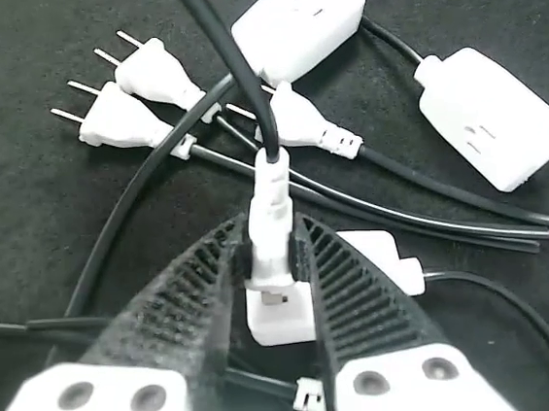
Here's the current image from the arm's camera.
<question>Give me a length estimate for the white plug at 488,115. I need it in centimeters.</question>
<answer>5.5 centimeters</answer>
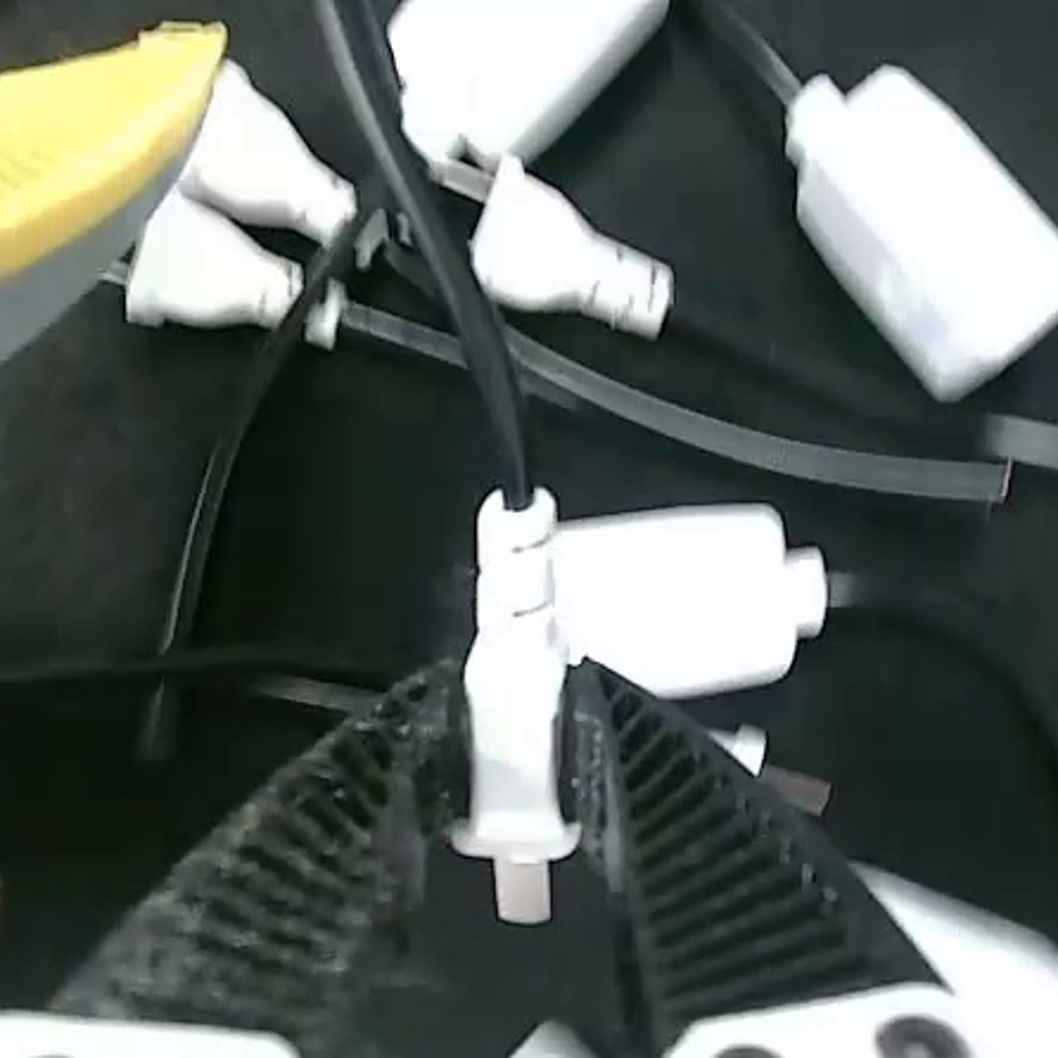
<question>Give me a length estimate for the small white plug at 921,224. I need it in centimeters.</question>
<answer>6.1 centimeters</answer>
